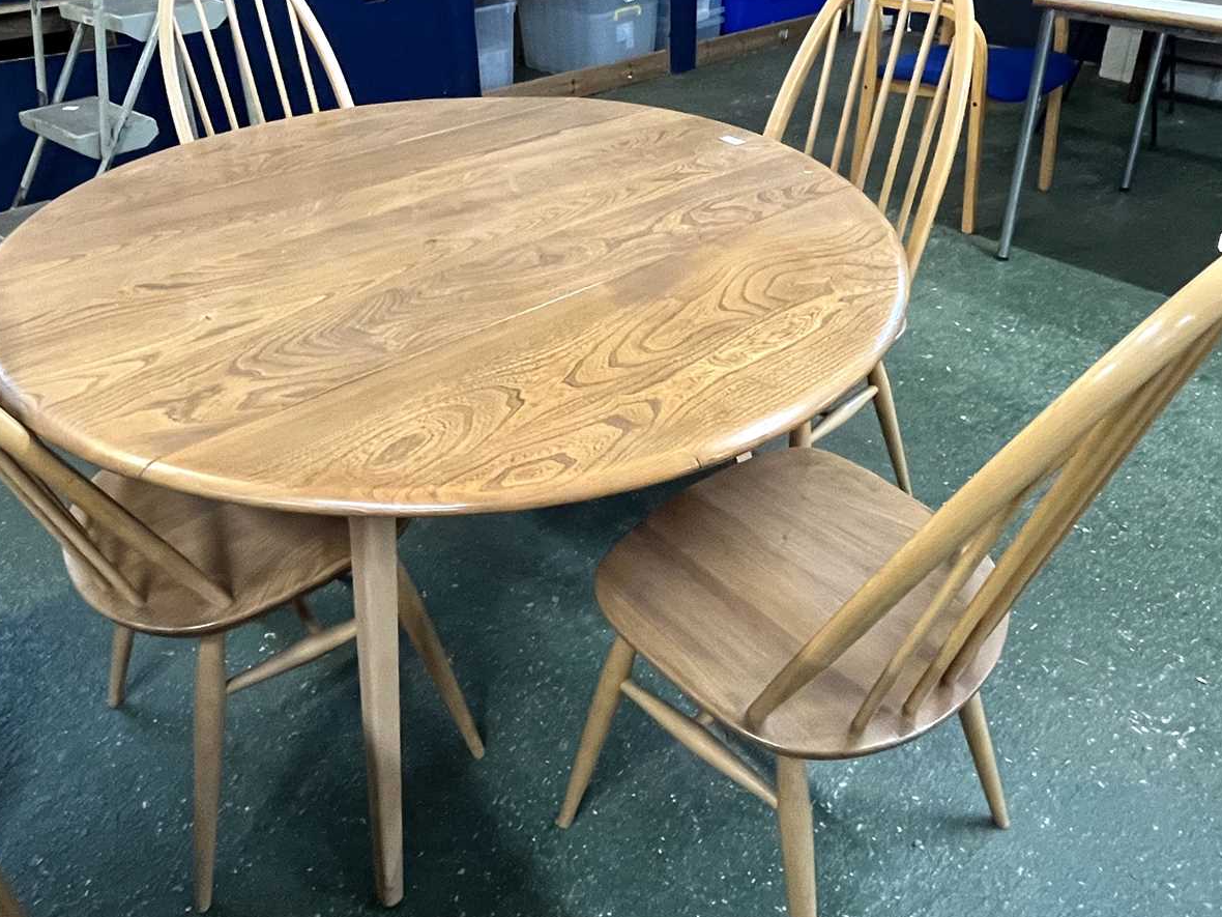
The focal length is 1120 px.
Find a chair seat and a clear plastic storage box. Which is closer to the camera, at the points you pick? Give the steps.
Chair seat: pixel (780, 594), depth ~ 115.3 cm
Clear plastic storage box: pixel (585, 12), depth ~ 374.8 cm
Comparison: 115.3 < 374.8
Answer: chair seat
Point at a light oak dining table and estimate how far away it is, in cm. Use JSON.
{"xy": [439, 323], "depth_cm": 112.7}
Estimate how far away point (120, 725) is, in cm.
153.7
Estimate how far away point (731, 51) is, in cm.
423.7
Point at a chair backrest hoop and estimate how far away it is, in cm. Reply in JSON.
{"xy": [1044, 465], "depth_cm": 76.5}
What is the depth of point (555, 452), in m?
0.94
